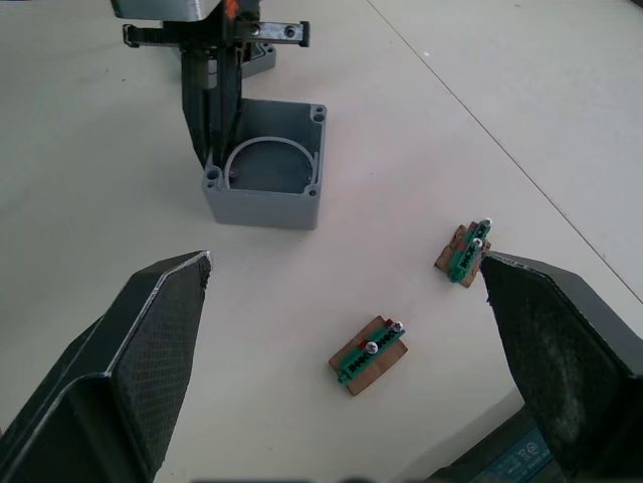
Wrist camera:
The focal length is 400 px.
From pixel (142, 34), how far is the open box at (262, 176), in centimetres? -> 10.4 centimetres
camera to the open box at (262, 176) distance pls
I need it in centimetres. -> 26.5 centimetres
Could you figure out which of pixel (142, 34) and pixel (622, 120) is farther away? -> pixel (622, 120)
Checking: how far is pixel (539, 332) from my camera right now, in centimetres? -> 7.7 centimetres
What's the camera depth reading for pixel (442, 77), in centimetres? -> 35.4 centimetres
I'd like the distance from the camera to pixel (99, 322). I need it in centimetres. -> 6.6 centimetres
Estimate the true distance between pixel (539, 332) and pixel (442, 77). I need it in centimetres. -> 32.8 centimetres
